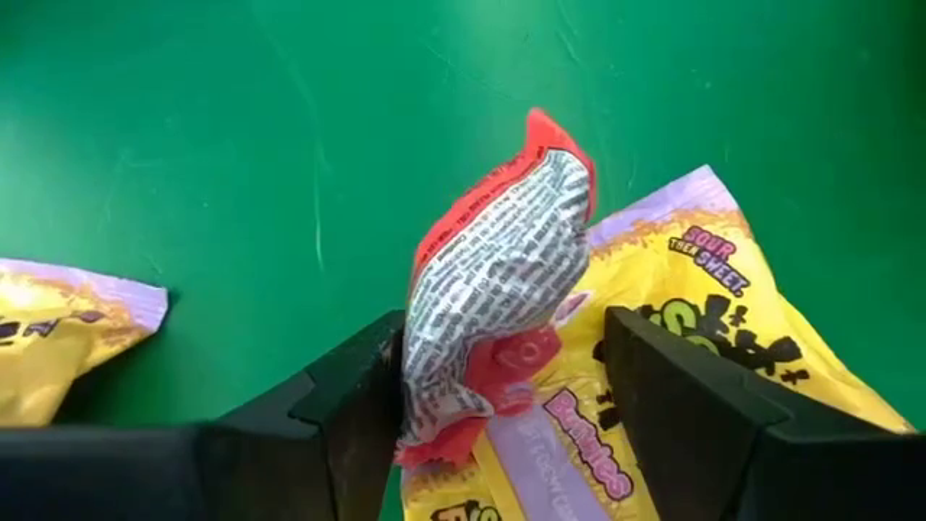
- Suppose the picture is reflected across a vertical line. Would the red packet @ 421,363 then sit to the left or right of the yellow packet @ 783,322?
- right
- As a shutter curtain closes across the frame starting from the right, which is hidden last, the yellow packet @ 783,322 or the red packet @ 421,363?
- the red packet
